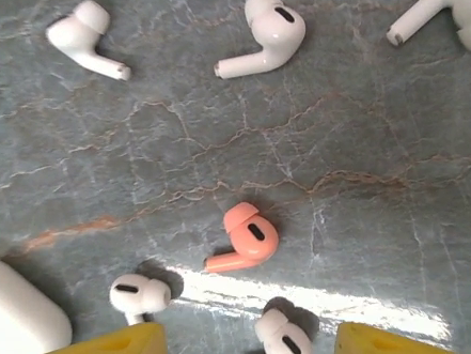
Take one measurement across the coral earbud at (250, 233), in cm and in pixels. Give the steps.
True span ≈ 2.4 cm
Endpoints: (235, 270), (259, 211)
Span in pixels = √((259 − 235)² + (270 − 211)²) = 64 px
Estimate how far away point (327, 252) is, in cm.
14.5
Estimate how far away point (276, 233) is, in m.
0.141
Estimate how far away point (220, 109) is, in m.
0.149
